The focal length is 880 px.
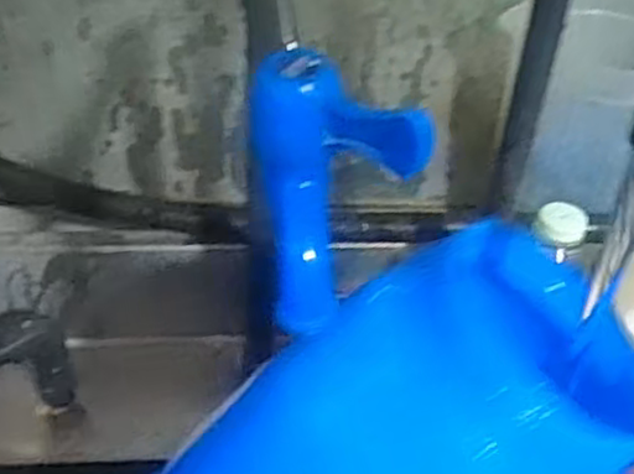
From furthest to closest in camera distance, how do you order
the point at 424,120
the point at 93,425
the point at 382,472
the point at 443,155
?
the point at 443,155
the point at 93,425
the point at 382,472
the point at 424,120

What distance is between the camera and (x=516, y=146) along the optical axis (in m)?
0.520

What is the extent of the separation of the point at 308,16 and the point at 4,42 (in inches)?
9.48

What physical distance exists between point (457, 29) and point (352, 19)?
84 mm

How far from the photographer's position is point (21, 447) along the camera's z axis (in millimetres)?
652

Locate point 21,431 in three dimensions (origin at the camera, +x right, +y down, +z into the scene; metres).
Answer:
(-0.219, 0.144, 0.651)

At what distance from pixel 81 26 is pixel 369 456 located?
490mm

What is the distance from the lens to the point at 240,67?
28.60 inches

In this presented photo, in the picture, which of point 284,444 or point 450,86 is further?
point 450,86

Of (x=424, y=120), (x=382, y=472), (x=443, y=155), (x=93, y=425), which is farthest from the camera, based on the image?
(x=443, y=155)

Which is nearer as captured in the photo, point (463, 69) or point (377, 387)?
point (377, 387)

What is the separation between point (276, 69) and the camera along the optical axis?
26.9 centimetres

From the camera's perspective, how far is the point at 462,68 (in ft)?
2.406

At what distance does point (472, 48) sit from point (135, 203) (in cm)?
29.8

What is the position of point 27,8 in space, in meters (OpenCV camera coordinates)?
(-0.222, -0.175, 0.684)

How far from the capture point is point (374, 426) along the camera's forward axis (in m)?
0.322

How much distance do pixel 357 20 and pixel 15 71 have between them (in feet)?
0.913

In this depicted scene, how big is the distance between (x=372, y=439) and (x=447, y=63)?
467mm

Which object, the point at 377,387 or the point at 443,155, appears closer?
the point at 377,387

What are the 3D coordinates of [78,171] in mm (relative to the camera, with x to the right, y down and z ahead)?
(-209, -57, 777)

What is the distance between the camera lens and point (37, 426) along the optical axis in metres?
0.657

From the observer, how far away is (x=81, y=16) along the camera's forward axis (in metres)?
0.690

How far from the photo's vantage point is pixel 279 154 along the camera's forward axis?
0.282 metres
